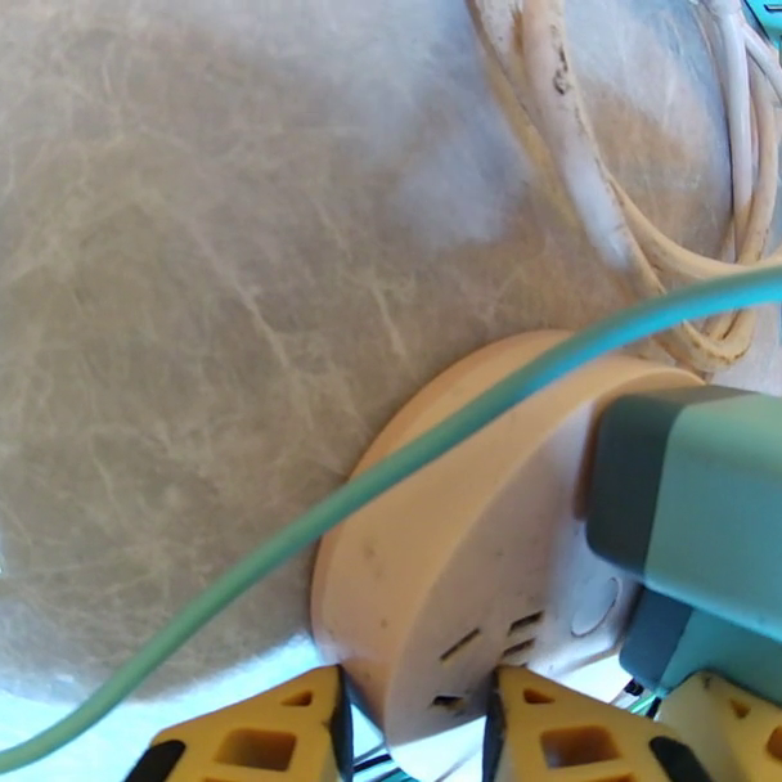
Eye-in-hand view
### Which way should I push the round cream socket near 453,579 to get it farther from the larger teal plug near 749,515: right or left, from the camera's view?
left

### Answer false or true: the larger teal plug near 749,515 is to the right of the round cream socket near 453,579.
true

